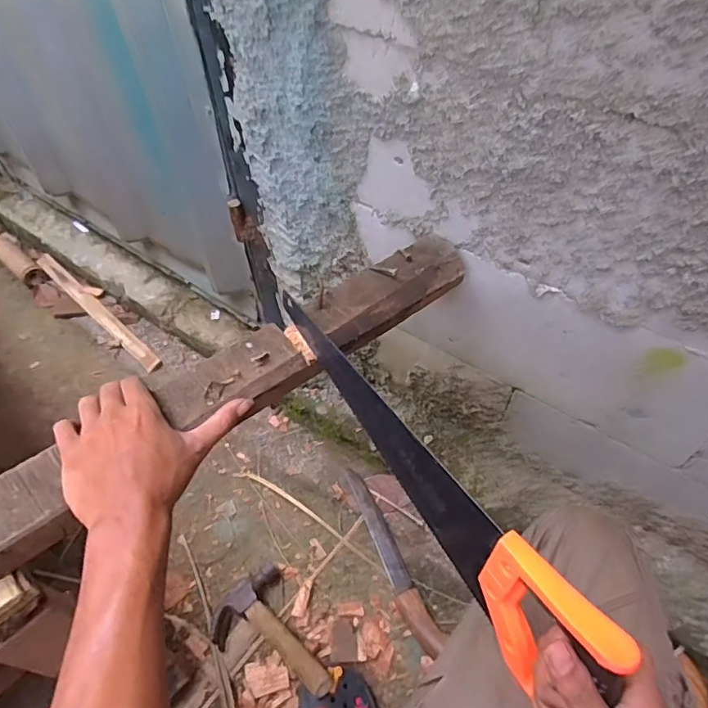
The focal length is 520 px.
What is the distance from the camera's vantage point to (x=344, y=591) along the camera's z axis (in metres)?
0.803

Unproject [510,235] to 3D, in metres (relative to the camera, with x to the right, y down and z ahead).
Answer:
(0.170, -0.128, 0.547)

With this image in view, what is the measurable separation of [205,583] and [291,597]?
139 mm

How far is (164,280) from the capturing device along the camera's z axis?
3.797 ft

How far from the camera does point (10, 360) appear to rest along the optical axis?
111.3cm

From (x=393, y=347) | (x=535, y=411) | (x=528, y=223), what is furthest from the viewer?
(x=393, y=347)

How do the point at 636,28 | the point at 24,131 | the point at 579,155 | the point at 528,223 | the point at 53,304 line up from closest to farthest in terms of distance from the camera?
the point at 636,28, the point at 579,155, the point at 528,223, the point at 24,131, the point at 53,304

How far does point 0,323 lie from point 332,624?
3.200ft

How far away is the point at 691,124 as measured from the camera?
374 mm

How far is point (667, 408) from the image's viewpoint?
0.578m

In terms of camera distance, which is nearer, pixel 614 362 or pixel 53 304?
pixel 614 362

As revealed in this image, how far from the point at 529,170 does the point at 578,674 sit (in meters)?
0.409

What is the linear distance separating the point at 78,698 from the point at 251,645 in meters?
0.514

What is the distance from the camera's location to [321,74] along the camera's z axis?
0.551m

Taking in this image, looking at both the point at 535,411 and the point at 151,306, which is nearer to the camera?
the point at 535,411

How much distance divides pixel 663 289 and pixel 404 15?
13.68 inches

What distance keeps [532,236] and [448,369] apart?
29.2cm

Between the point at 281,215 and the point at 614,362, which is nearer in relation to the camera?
the point at 614,362

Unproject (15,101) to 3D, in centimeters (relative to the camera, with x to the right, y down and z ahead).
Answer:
(-64.6, -48.5, 103.4)

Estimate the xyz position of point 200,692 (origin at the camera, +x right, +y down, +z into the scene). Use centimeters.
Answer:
(-20.7, 46.4, 72.5)

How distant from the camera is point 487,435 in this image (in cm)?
84.7

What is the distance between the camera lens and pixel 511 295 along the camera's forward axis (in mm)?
603

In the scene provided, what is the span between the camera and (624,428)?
25.13 inches
